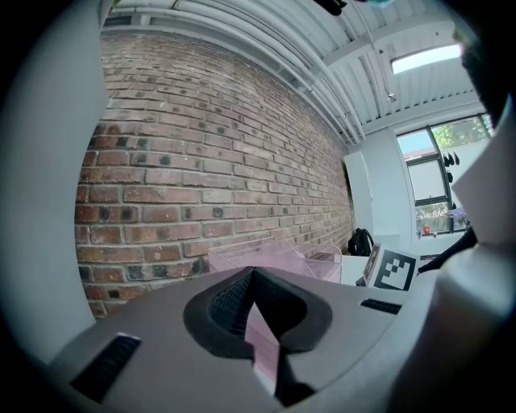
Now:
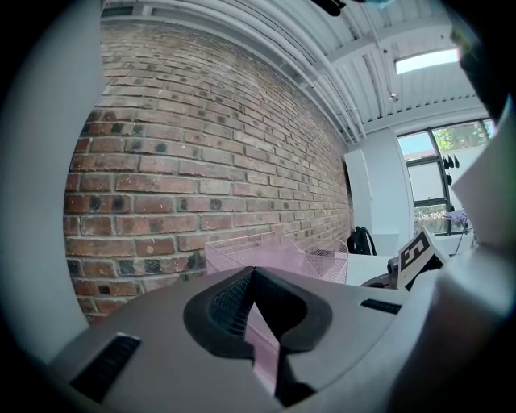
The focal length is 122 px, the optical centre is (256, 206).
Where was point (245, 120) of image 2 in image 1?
[244, 130]
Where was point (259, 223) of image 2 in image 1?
[259, 229]
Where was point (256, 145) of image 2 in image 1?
[256, 154]
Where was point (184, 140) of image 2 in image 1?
[186, 152]
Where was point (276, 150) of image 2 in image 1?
[275, 157]
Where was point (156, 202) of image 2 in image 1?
[162, 211]
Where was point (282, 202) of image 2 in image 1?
[281, 208]
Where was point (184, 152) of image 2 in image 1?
[186, 164]
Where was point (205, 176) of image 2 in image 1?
[208, 186]
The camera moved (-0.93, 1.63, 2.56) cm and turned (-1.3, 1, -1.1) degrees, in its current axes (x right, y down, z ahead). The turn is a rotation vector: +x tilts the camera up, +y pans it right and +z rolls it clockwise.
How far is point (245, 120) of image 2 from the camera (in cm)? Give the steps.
Match in image 1: (244, 130)
Lens distortion: too large to triangulate
Estimated depth ≈ 50.7 cm
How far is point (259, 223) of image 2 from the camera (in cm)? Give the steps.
Match in image 1: (259, 229)
Lens distortion: small
Without the rotation = (259, 229) rotated by (1.3, -1, 1.1) degrees = (256, 226)
Disparity in x = 256 − 259 = -3 px, too small to triangulate
Estimated depth ≈ 49.7 cm
